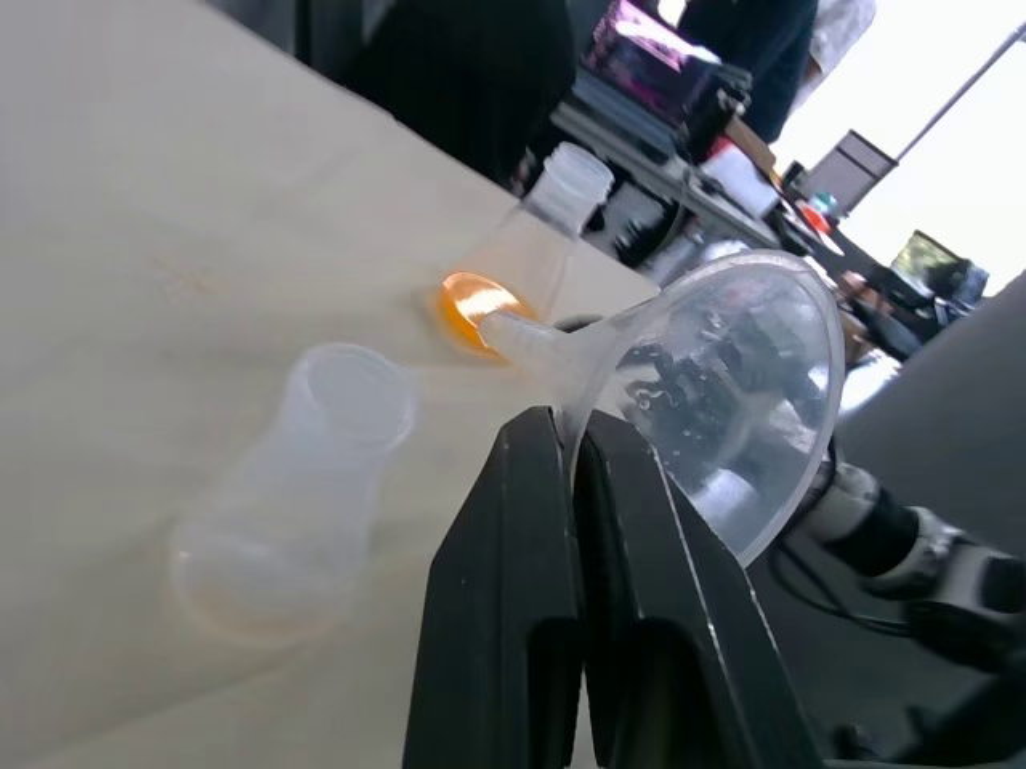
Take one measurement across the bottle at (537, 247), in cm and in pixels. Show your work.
Real span ≈ 15.3 cm
Endpoints: (457, 340), (606, 169)
Span in the image = √((606 − 457)² + (340 − 169)²) = 227 px
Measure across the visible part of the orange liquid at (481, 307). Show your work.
Real span ≈ 4.7 cm
Endpoints: (455, 334), (503, 286)
Span in the image = √((503 − 455)² + (334 − 286)²) = 68 px
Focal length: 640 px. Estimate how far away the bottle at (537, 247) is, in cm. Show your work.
Depth = focal length × real span / span in the image = 640 × 15.3 / 227 = 43.1 cm
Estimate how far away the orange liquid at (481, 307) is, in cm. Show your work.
Depth = focal length × real span / span in the image = 640 × 4.7 / 68 = 44.2 cm
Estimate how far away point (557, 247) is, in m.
0.416
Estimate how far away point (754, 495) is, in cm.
14.5
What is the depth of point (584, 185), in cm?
39.5
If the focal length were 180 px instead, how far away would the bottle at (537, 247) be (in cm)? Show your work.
Depth = focal length × real span / span in the image = 180 × 15.3 / 227 = 12.1 cm
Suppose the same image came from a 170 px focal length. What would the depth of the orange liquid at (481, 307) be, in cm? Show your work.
Depth = focal length × real span / span in the image = 170 × 4.7 / 68 = 11.8 cm
